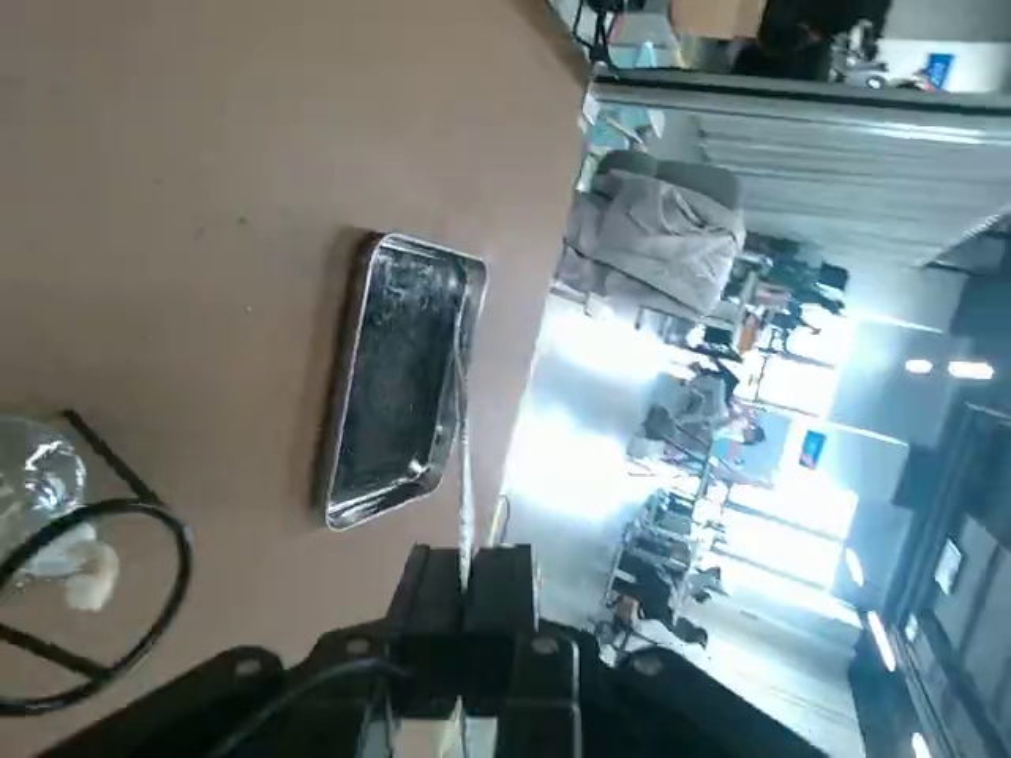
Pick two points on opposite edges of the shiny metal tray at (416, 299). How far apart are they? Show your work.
Real size ≈ 26.9 cm
Edges: (369, 519), (426, 243)
Size in the image = √((426 − 369)² + (519 − 243)²) = 282 px
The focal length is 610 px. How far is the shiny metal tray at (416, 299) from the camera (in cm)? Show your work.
Depth = focal length × real size / size in the image = 610 × 26.9 / 282 = 58.2 cm
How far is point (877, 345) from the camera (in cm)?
582.5
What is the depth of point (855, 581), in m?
6.000
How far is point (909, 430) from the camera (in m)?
5.773
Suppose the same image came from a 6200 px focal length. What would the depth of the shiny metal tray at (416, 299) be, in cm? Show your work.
Depth = focal length × real size / size in the image = 6200 × 26.9 / 282 = 591.4 cm
